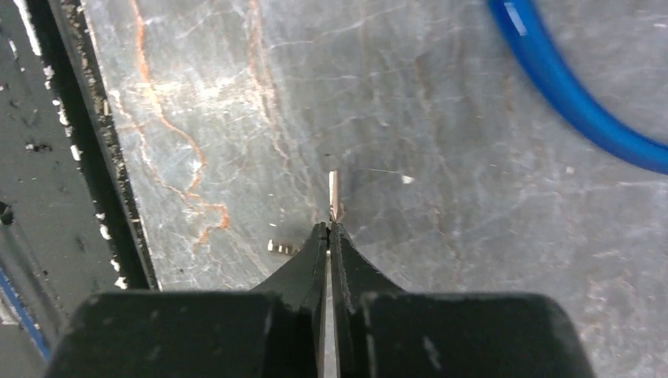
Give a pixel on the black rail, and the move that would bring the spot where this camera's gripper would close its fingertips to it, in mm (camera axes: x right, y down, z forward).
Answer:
(86, 158), offset (-105, -31, -4)

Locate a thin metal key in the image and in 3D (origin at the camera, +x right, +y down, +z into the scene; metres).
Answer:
(332,193), at (0.000, 0.001, 0.153)

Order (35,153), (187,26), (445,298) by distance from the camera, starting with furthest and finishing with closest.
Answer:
(35,153) > (187,26) > (445,298)

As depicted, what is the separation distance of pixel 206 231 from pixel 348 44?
0.107 meters

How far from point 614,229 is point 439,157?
0.102m

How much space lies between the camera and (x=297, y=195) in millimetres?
156

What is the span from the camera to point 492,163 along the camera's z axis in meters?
0.149

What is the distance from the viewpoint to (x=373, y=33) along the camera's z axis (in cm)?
12.3

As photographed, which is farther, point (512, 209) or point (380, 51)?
point (512, 209)

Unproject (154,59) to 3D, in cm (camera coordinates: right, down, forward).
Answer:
(-6.6, -4.9, 12.6)

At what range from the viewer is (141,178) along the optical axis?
0.492 ft

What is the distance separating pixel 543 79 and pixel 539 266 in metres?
0.105

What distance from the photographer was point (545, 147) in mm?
146

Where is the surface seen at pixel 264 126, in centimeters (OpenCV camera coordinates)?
(-2.8, -2.6, 13.9)

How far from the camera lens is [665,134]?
144mm

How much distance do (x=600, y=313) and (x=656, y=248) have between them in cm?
4.9

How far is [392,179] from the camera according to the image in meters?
0.153

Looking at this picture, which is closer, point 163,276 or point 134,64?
point 134,64

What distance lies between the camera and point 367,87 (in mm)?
132
